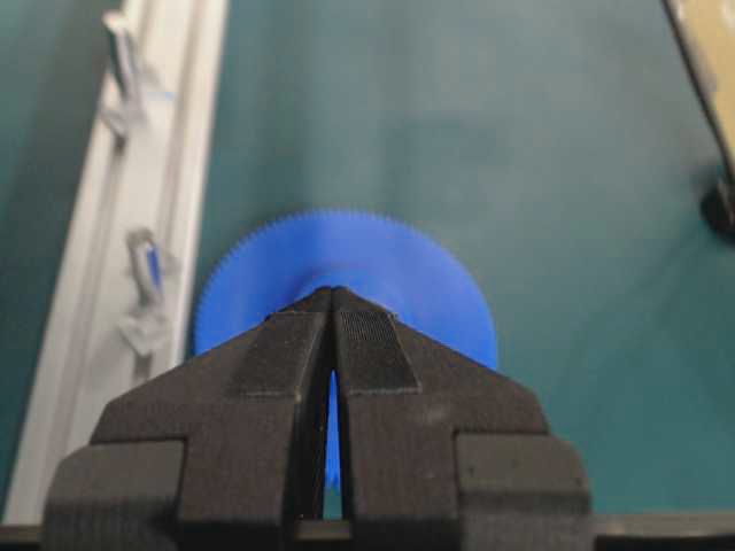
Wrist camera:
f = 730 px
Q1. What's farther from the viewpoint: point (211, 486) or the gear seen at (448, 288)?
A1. The gear seen at (448, 288).

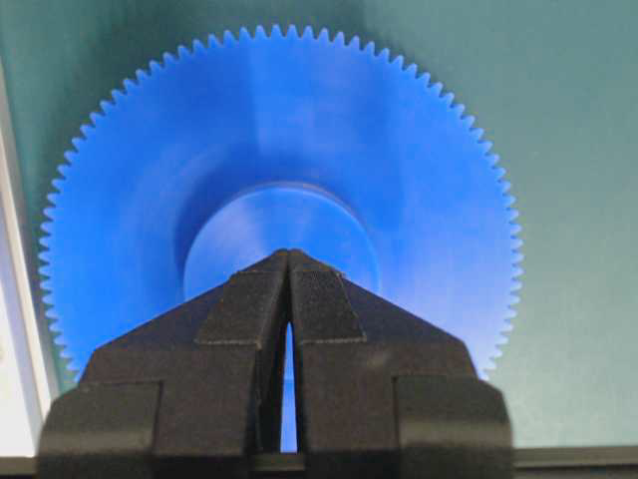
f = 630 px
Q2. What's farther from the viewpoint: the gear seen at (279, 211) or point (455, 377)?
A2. The gear seen at (279, 211).

